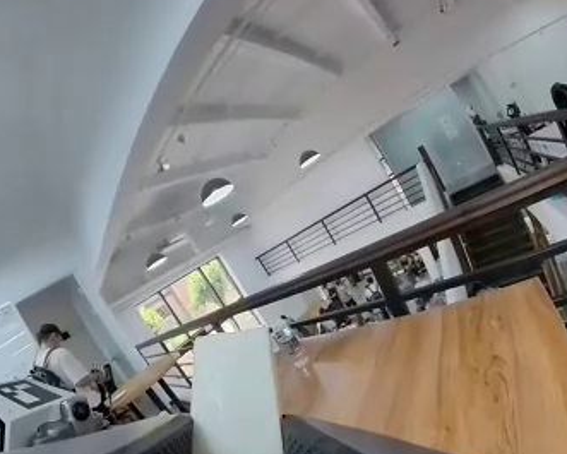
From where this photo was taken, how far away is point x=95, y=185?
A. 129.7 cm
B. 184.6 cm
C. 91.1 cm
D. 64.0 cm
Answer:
B
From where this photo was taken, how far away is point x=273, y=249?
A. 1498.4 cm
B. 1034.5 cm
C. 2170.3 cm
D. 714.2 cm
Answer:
D
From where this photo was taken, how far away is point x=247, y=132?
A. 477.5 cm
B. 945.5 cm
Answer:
A
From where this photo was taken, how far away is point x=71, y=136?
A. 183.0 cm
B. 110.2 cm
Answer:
A
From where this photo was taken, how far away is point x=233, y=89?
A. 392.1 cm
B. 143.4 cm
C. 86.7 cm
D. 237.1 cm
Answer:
A
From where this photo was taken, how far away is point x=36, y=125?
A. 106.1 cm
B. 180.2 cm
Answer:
B
